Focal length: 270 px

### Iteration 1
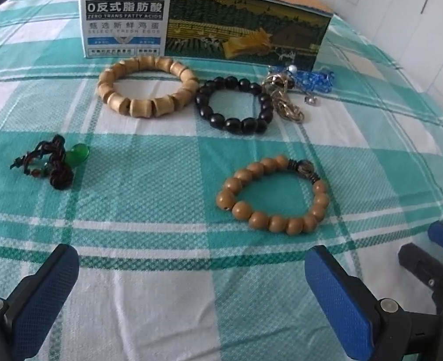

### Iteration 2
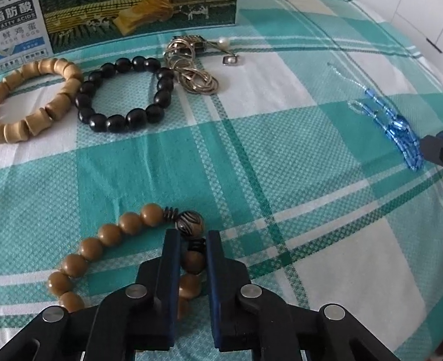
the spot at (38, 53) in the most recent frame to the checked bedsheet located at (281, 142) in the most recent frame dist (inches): 8.6
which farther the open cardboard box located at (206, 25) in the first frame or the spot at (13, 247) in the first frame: open cardboard box located at (206, 25) in the first frame
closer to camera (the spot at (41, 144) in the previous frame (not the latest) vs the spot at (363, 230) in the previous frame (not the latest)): spot at (41, 144) in the previous frame (not the latest)
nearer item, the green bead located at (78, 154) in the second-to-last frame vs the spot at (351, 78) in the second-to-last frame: green bead located at (78, 154) in the second-to-last frame
